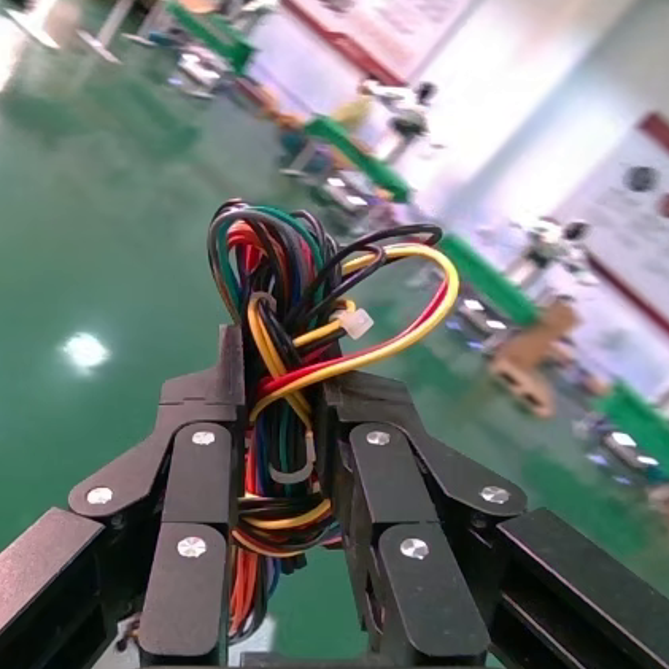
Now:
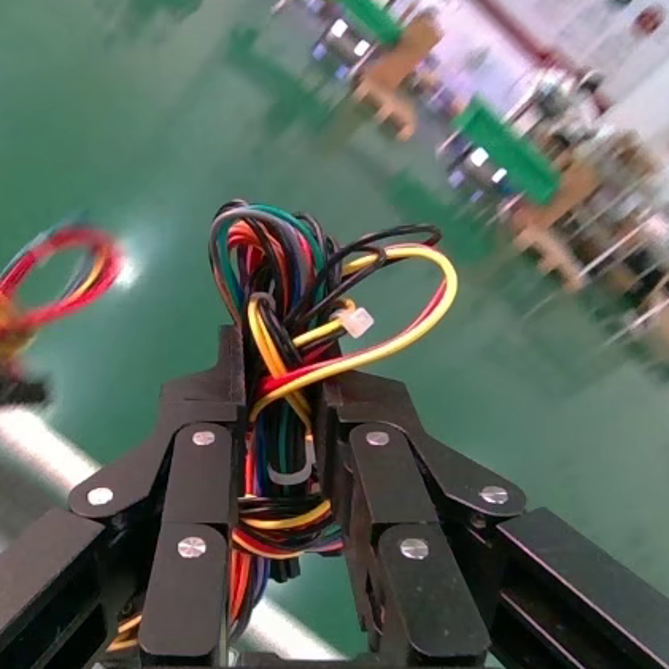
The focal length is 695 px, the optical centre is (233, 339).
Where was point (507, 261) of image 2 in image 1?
[662, 556]
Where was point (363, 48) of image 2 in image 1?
[496, 325]
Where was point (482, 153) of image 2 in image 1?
[626, 435]
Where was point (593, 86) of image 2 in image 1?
out of view
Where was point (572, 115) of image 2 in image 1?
out of view
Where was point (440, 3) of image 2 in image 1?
[577, 290]
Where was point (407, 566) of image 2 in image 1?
on the gripper
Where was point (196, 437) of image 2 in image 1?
on the gripper
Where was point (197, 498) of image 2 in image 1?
on the gripper
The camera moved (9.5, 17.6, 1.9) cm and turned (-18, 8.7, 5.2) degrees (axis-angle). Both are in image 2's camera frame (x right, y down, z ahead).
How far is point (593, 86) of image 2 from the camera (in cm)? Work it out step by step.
Match in image 1: out of view, so can't triangulate
Estimated depth ≈ 353.0 cm
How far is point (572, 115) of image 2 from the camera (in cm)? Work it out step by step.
Match in image 1: out of view, so can't triangulate
Estimated depth ≈ 335.3 cm
